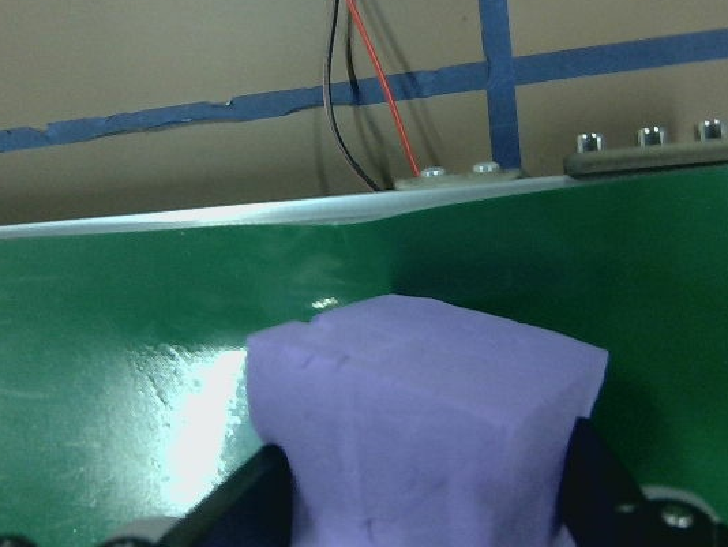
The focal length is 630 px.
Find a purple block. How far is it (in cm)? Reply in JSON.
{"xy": [419, 416], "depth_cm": 12.1}
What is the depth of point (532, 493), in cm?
12.3
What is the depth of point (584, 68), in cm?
21.6
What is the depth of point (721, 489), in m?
0.152
